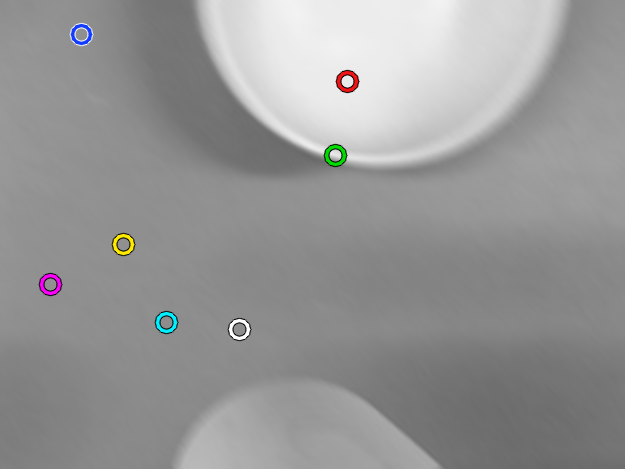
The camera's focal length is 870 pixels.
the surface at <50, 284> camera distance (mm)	377
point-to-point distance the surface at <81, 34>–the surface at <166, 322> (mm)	130
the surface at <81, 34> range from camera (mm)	375
